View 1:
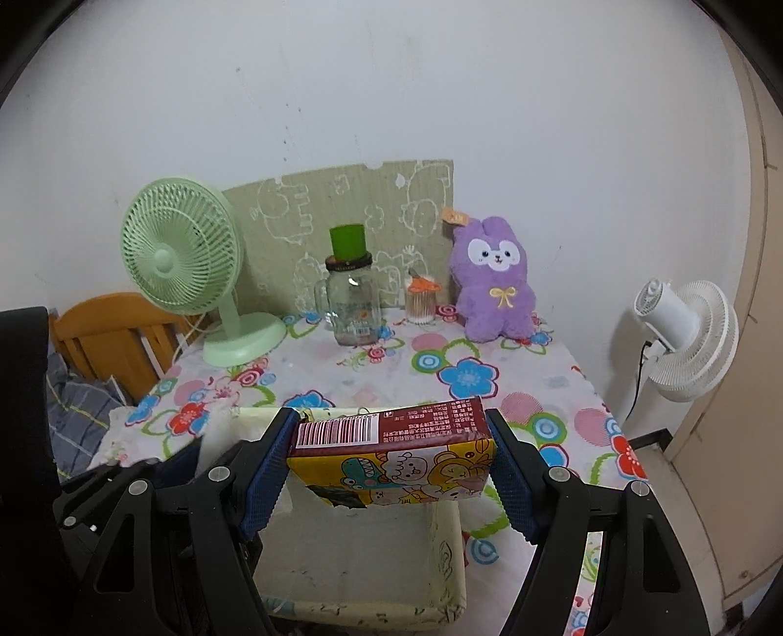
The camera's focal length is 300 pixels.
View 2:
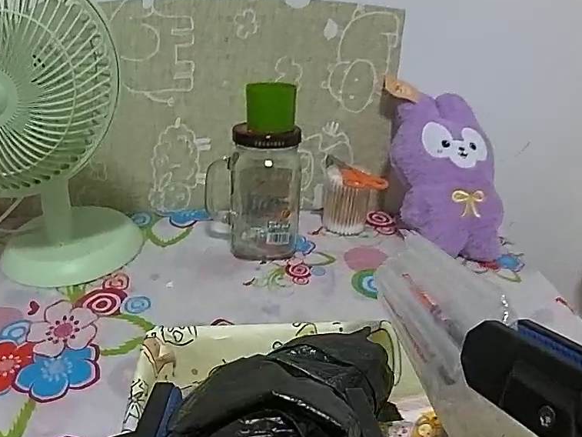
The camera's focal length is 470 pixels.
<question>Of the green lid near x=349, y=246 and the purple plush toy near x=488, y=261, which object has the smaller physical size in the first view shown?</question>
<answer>the green lid</answer>
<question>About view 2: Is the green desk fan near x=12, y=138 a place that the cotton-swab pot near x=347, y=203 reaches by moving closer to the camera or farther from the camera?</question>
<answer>closer</answer>
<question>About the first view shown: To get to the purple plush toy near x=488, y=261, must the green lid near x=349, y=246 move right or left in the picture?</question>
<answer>right</answer>
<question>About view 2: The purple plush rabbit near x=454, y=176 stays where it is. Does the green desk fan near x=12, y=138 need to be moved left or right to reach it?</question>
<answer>right</answer>
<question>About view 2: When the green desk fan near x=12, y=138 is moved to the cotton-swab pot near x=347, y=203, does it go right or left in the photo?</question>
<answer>right</answer>
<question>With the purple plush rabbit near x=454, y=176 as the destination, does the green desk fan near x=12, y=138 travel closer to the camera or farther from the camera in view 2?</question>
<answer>farther</answer>
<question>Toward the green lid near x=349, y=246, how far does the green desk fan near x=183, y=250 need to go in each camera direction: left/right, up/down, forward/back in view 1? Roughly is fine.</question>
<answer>right 0.21 meters, up 0.02 meters, forward 0.10 meters</answer>
